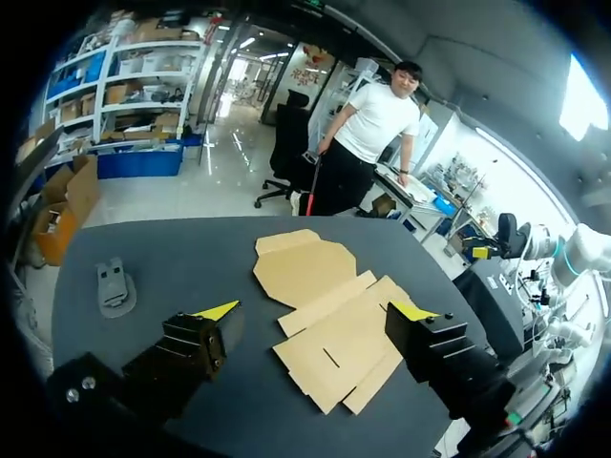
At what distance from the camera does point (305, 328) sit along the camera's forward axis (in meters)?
0.326

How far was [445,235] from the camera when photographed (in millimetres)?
3478

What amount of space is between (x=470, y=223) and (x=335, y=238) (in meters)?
4.162

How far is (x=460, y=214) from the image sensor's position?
3.412 meters

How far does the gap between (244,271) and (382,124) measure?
4.094 ft

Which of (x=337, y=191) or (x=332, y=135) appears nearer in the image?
(x=332, y=135)

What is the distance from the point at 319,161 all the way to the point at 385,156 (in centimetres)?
269.6

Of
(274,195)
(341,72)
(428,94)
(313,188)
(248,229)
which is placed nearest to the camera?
(248,229)

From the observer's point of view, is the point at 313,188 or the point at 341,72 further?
the point at 341,72

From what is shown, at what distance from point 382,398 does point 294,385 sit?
0.168m

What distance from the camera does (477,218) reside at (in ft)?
10.844

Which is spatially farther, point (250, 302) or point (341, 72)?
point (341, 72)

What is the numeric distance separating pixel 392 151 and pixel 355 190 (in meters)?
2.697

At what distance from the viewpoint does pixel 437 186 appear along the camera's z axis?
3767 mm

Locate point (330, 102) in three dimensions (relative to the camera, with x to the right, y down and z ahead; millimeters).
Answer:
(268, -2158, 2734)

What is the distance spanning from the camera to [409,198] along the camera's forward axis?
131.6 cm

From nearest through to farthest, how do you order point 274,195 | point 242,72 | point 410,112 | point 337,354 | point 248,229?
point 337,354 < point 248,229 < point 410,112 < point 274,195 < point 242,72

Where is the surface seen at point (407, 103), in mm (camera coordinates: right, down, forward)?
(629, -897, 1038)

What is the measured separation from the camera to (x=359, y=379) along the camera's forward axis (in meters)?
0.280

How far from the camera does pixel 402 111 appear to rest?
106.8 cm

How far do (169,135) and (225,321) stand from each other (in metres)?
2.451

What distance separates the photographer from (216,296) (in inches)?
11.86

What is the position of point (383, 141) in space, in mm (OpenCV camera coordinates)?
(483, -658, 1238)
